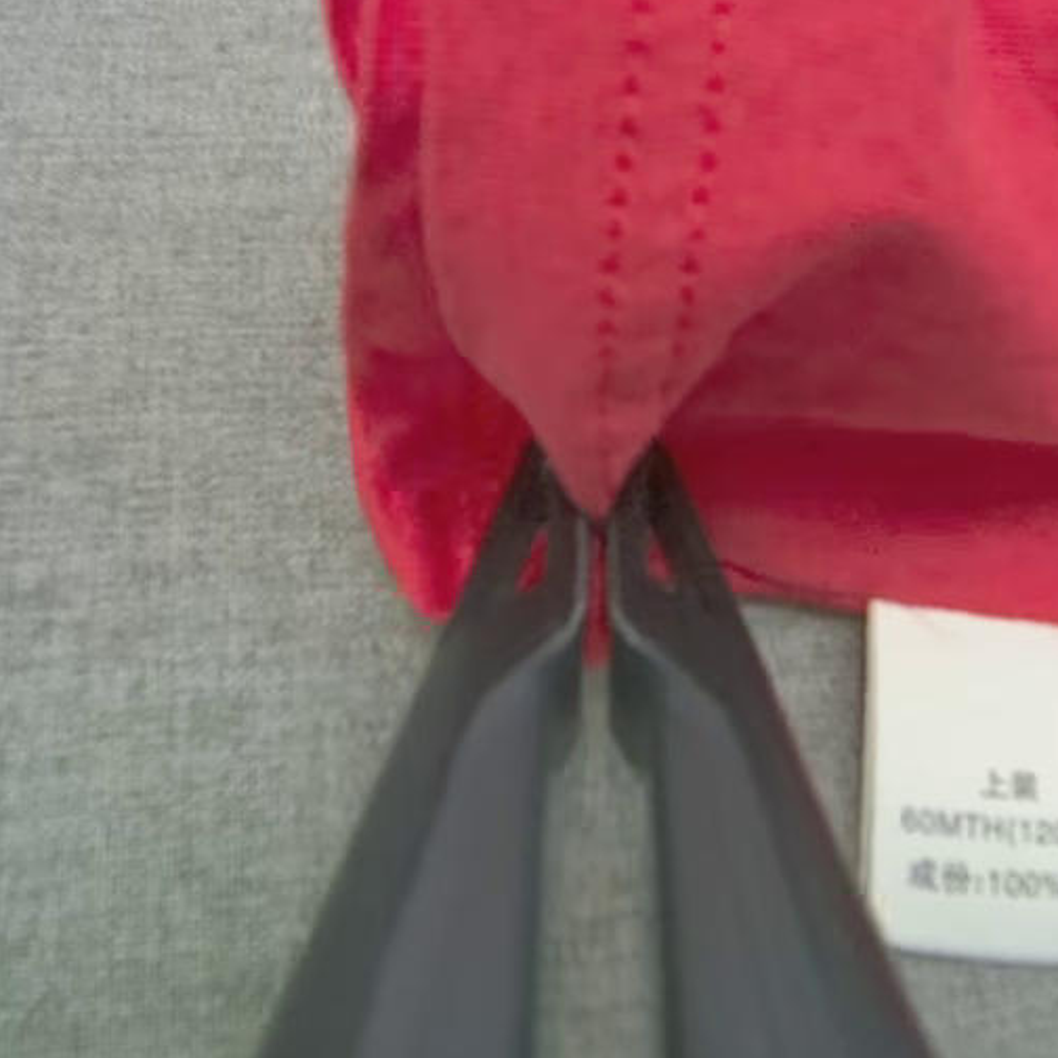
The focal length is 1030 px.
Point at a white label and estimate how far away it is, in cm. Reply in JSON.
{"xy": [998, 731], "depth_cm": 10.1}
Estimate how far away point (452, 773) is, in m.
0.07
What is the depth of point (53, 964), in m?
0.08
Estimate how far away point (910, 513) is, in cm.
11.0
